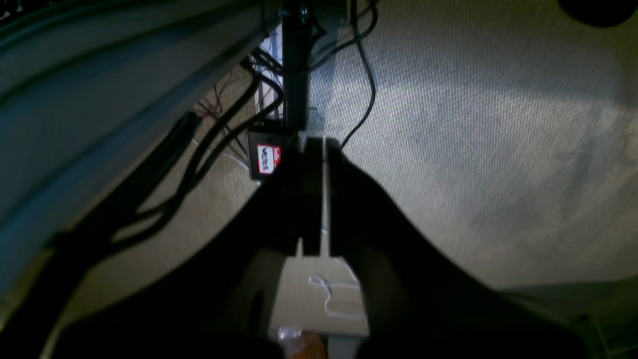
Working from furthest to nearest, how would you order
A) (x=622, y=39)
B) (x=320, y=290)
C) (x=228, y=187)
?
1. (x=320, y=290)
2. (x=228, y=187)
3. (x=622, y=39)

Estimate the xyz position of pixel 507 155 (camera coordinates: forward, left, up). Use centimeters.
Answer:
(50.0, -34.4, 4.4)

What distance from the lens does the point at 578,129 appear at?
45.8cm

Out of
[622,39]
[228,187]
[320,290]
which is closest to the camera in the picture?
[622,39]

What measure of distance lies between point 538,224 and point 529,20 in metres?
0.439

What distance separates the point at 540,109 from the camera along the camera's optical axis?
441 millimetres

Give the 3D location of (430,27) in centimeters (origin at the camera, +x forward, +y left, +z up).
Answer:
(38.1, -15.5, 21.3)

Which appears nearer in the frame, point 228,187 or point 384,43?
point 384,43

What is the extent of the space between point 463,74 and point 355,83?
165 mm

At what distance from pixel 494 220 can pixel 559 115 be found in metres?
0.248

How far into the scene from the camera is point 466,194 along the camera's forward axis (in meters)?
0.561

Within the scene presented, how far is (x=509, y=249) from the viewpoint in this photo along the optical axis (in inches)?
25.83

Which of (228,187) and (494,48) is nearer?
(494,48)

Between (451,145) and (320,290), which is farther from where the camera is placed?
(320,290)

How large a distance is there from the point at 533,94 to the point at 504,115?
0.048 metres

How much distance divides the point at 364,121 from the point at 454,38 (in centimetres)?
17.6

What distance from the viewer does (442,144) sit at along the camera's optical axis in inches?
19.45

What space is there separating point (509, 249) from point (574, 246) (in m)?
0.144

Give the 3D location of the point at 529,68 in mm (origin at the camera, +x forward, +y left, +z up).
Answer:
(405, -313, 167)

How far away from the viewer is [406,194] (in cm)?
57.2

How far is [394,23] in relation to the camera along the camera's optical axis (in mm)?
382

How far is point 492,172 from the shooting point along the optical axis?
52.4cm

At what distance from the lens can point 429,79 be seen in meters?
0.425
